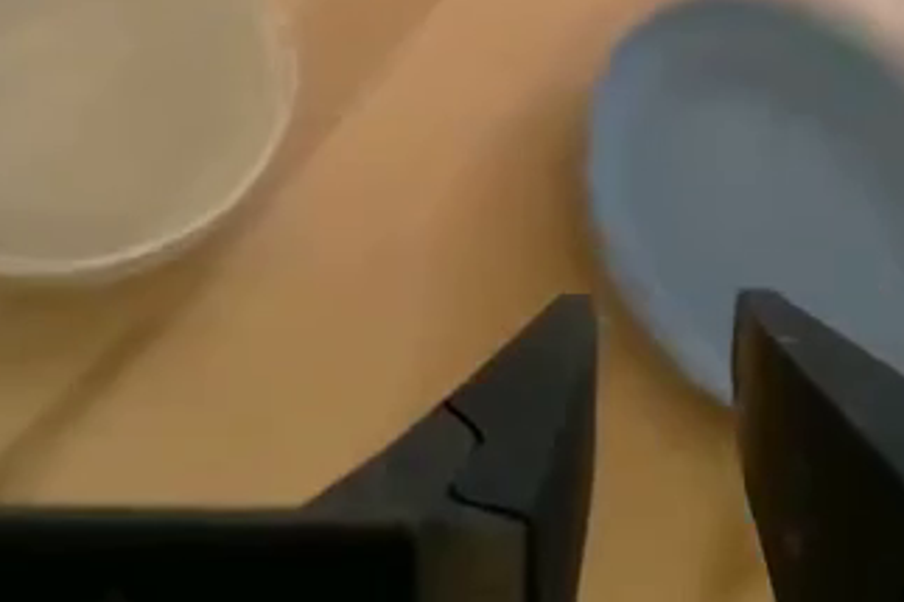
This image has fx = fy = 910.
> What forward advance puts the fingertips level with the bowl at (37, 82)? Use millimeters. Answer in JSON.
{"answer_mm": 267}
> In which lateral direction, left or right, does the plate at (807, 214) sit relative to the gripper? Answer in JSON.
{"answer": "right"}
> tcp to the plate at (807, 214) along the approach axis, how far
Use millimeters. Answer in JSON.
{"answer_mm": 364}
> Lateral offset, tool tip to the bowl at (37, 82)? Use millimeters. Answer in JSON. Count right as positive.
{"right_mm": -233}
